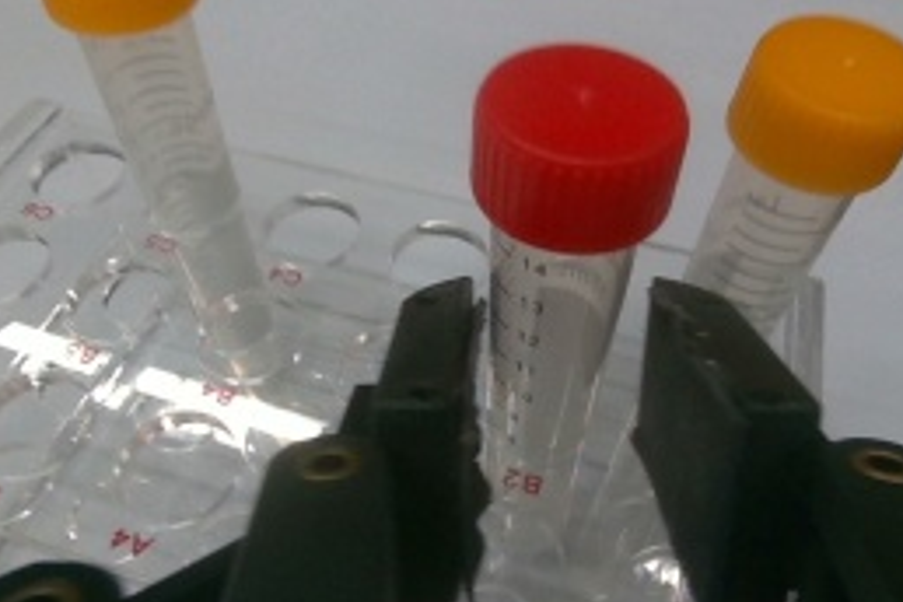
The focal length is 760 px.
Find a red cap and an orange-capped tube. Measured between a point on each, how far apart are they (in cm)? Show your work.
Red cap: pixel (582, 110), depth ≈ 6.2 cm
Orange-capped tube: pixel (834, 99), depth ≈ 8.1 cm
Difference across the image ≈ 3.0 cm
Depth difference = 8.1 - 6.2 = 1.9 cm
Total distance = √(difference across the image² + depth difference²) = √(3.0² + 1.9²) = 3.6 cm
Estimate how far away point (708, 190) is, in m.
0.245
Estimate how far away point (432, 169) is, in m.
0.248
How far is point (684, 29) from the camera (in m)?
0.297
